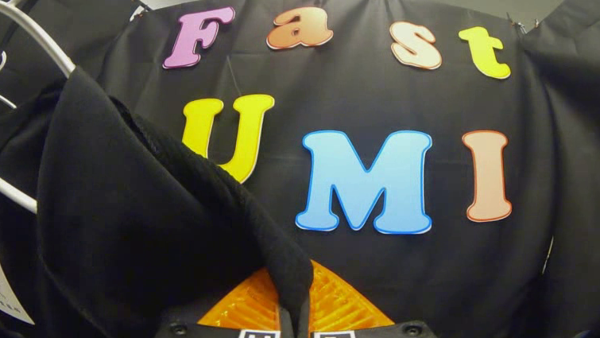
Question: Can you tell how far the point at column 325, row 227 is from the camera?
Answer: It's roughly 24.1 inches from the lens.

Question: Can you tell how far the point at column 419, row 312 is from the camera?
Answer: It's roughly 21.2 inches from the lens.

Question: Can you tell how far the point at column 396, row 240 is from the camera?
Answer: It's roughly 23.0 inches from the lens.

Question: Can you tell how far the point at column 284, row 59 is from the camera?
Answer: It's roughly 28.3 inches from the lens.

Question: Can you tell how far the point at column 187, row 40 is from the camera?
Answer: It's roughly 30.3 inches from the lens.

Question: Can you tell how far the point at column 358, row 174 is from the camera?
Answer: It's roughly 24.7 inches from the lens.

